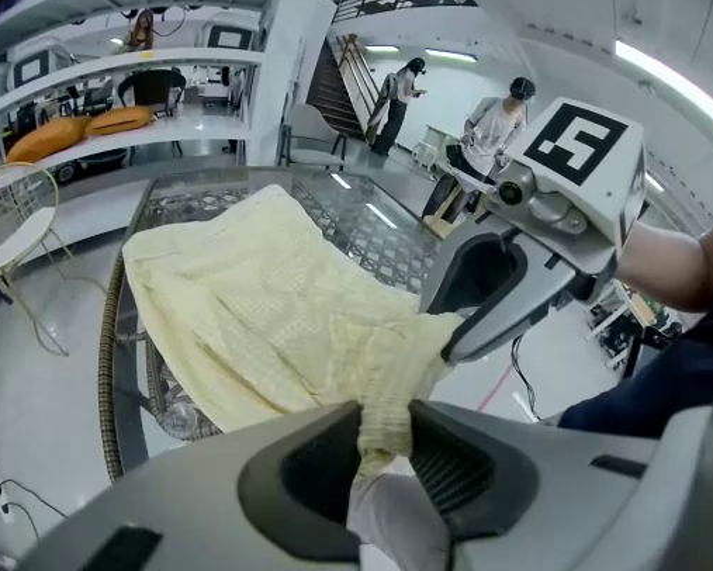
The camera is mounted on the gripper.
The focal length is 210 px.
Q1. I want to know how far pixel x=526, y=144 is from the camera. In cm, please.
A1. 11 cm from the camera.

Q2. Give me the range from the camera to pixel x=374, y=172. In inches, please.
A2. Roughly 116 in from the viewpoint.

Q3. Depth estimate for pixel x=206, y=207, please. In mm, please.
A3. That's 362 mm.

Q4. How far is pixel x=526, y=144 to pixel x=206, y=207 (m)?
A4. Close to 0.48 m.

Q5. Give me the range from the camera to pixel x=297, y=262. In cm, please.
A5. It's roughly 27 cm from the lens.

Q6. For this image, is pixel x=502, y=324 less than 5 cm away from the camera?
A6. No.

